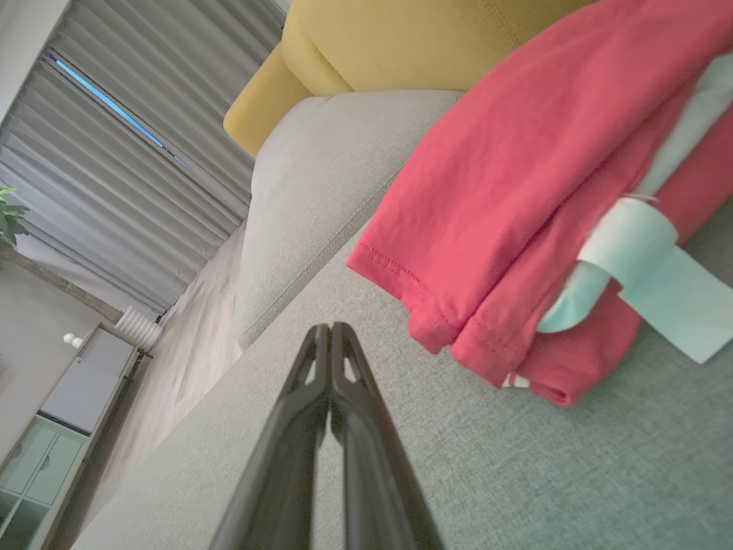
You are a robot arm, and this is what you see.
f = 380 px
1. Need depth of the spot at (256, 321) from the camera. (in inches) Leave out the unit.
23.5
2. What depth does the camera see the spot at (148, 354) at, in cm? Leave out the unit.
287.5
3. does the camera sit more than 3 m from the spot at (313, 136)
Nope.
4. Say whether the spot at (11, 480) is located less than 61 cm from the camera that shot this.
Nope.
